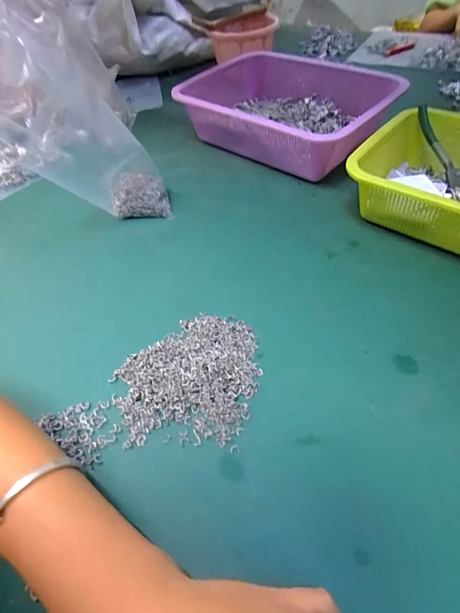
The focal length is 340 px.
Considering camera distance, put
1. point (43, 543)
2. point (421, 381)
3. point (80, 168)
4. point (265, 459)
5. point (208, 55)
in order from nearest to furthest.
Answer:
point (43, 543) → point (265, 459) → point (421, 381) → point (80, 168) → point (208, 55)

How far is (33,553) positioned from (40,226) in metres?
0.401

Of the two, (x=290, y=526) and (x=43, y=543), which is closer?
(x=43, y=543)

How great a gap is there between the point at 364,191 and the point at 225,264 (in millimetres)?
179

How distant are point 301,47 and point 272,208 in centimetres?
57.0

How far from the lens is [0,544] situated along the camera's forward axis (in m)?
0.182

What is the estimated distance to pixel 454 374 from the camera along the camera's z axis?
11.42 inches

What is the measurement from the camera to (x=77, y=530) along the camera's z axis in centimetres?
18.4

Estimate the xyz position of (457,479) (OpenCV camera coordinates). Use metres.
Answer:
(0.159, 0.121, 0.239)

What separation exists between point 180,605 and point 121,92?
793 mm

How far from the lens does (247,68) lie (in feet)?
1.857

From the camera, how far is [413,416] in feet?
0.880

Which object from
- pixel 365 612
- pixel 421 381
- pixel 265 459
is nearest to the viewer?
pixel 365 612

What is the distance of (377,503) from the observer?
0.232 meters

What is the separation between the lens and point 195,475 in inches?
10.06

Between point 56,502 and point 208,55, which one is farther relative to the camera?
point 208,55

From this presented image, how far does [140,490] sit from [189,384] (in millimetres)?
86

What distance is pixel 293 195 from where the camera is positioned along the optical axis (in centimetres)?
46.5

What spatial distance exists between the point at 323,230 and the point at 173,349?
23.4 centimetres

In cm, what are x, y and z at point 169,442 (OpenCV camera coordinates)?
(-4.8, 10.8, 27.2)

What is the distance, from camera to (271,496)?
9.52 inches

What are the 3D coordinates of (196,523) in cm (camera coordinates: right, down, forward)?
(-2.3, 15.0, 23.6)

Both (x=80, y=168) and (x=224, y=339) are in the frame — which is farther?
(x=80, y=168)
